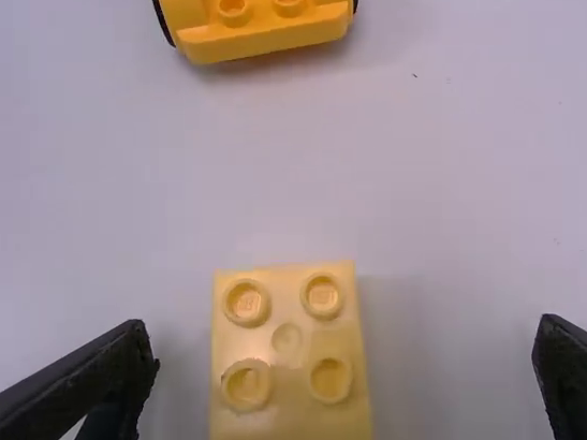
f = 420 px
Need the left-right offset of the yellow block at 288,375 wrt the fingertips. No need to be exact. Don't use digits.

Left: one centimetre.

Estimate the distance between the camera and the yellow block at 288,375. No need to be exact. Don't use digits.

Eight centimetres.

